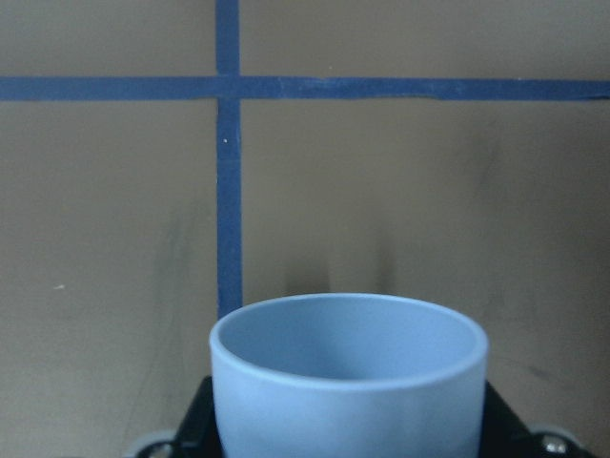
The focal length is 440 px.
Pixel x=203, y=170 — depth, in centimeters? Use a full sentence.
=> The distance from the camera to pixel x=203, y=170 is 18.3 cm.
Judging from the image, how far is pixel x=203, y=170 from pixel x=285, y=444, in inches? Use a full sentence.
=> The real-world distance between pixel x=203, y=170 and pixel x=285, y=444 is approximately 4.4 in.
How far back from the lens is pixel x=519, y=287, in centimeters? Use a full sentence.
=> From the lens, pixel x=519, y=287 is about 19.1 cm away.
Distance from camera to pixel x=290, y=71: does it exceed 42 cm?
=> No
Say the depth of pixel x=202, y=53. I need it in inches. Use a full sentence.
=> Along the camera's viewing axis, pixel x=202, y=53 is 7.4 in out.
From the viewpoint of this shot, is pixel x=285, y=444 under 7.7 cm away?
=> No
